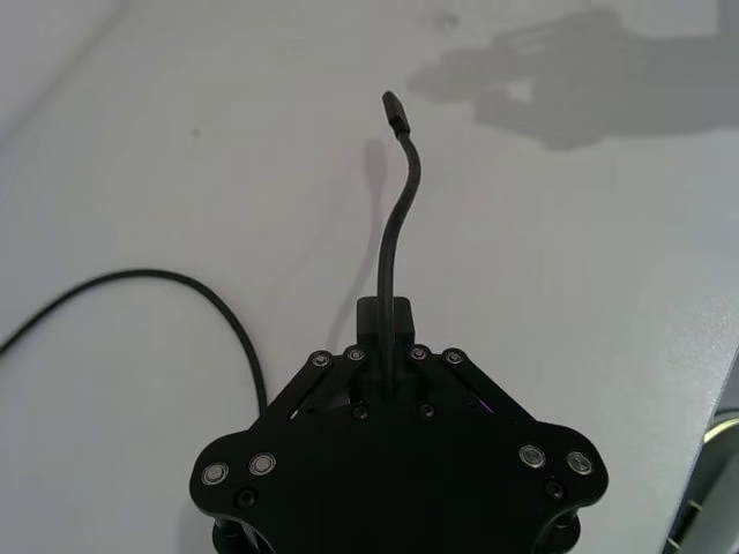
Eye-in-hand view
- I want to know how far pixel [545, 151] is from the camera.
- The camera is 24 cm from pixel [545, 151].
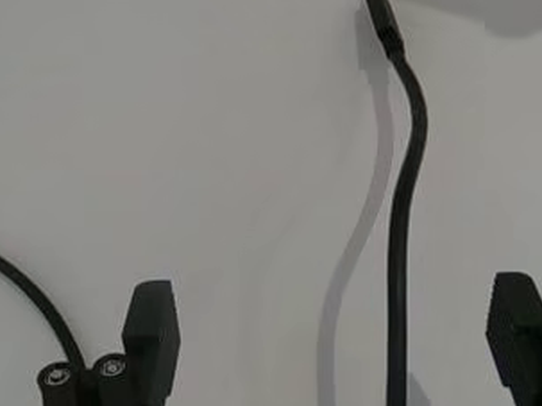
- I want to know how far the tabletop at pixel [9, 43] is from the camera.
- The camera is 33 cm from the tabletop at pixel [9, 43].
